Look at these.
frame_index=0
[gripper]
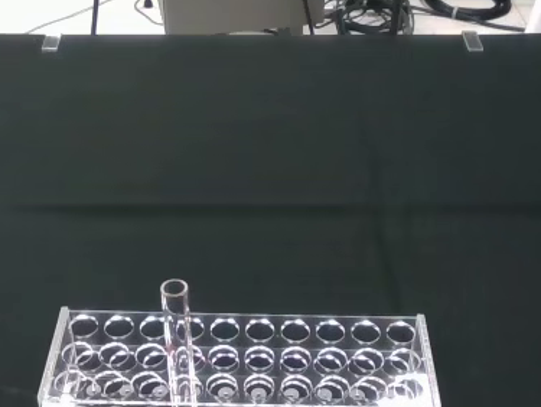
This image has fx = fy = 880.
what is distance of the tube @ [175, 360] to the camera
about 53.4 cm
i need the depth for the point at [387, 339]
about 60.6 cm
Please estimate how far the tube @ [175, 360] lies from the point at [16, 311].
about 21.8 cm
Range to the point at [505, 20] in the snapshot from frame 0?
about 263.1 cm
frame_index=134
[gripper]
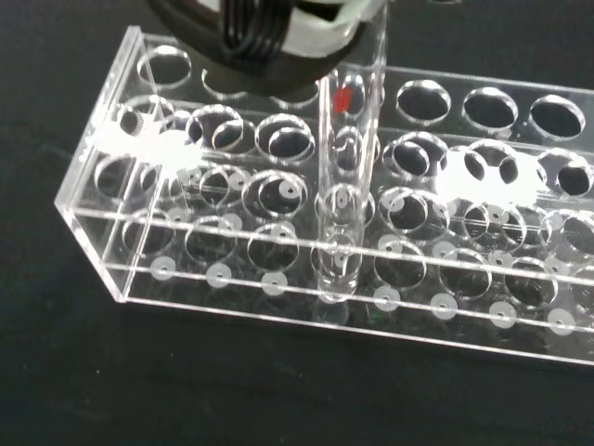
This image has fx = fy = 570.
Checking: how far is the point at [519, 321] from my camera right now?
about 23.2 cm
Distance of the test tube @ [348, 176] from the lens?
about 17.0 cm
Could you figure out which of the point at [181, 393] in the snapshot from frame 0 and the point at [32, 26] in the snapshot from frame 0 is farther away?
the point at [32, 26] in the snapshot from frame 0
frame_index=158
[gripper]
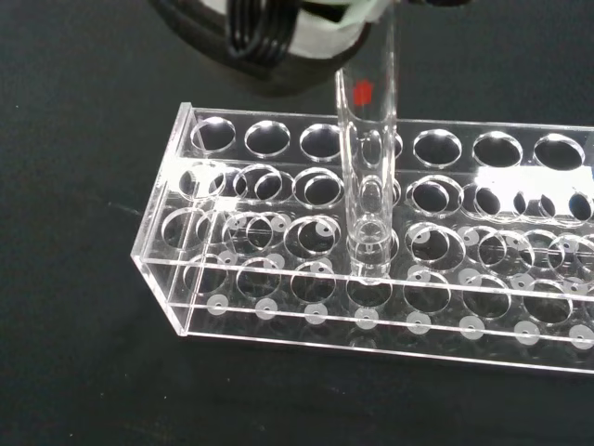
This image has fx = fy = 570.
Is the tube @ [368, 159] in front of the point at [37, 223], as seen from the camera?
yes
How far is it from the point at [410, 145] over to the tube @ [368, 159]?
about 6.7 cm
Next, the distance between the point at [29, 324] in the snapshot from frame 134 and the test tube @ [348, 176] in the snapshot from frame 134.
about 15.1 cm
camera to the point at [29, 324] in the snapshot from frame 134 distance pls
about 23.4 cm
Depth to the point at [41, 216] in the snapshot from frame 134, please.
about 25.9 cm
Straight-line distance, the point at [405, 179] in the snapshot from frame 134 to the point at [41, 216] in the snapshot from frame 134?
about 16.5 cm
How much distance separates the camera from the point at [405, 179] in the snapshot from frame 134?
about 20.5 cm
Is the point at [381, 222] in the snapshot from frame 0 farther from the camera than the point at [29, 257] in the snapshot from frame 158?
yes
